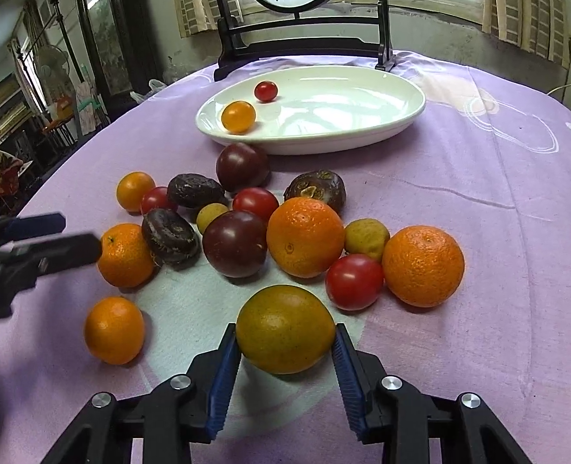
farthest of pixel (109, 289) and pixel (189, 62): pixel (189, 62)
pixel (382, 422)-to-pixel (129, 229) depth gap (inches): 4.0
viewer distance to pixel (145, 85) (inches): 51.3
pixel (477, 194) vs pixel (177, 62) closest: pixel (477, 194)
